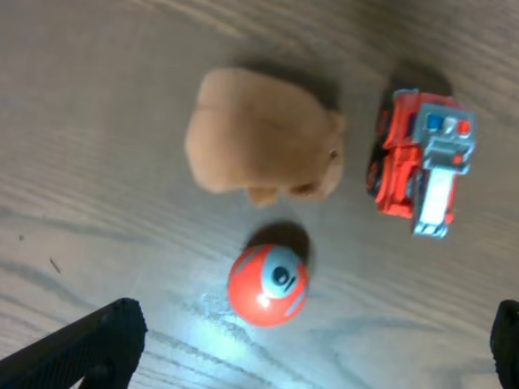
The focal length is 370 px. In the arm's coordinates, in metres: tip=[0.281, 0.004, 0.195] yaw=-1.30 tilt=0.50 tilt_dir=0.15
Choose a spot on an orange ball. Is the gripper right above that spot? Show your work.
Orange ball: pixel (268, 273)
Where the gripper would land: (293, 239)
Gap right in the image ≈ -0.018 m
Gap up in the image ≈ -0.018 m
Image right, in the arm's axes = (cos(yaw), sin(yaw)) = (cos(-1.30), sin(-1.30)) = (0.267, -0.964)
Image up, in the arm's axes = (-sin(yaw), cos(yaw)) = (0.964, 0.267)
Move = gap right * image right + gap up * image up = -0.018 * (0.267, -0.964) + (-0.018) * (0.964, 0.267) = (-0.022, 0.013) m
New position = tip + move = (0.281, 0.004) + (-0.022, 0.013) = (0.259, 0.017) m
Length of the move = sqrt((-0.022)^2 + 0.013^2) = 0.026 m
Lined up (within 0.02 m)? 0.026 >= 0.02, so no
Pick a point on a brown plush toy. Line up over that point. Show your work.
Brown plush toy: pixel (266, 148)
Where the gripper would land: (293, 239)
Gap right in the image ≈ -0.018 m
Gap up in the image ≈ 0.061 m
Image right, in the arm's axes = (cos(yaw), sin(yaw)) = (cos(-1.30), sin(-1.30)) = (0.267, -0.964)
Image up, in the arm's axes = (-sin(yaw), cos(yaw)) = (0.964, 0.267)
Move = gap right * image right + gap up * image up = -0.018 * (0.267, -0.964) + 0.061 * (0.964, 0.267) = (0.054, 0.034) m
New position = tip + move = (0.281, 0.004) + (0.054, 0.034) = (0.335, 0.038) m
Length of the move = sqrt(0.054^2 + 0.034^2) = 0.064 m
Lined up already (within 0.02 m)? 0.064 >= 0.02, so no
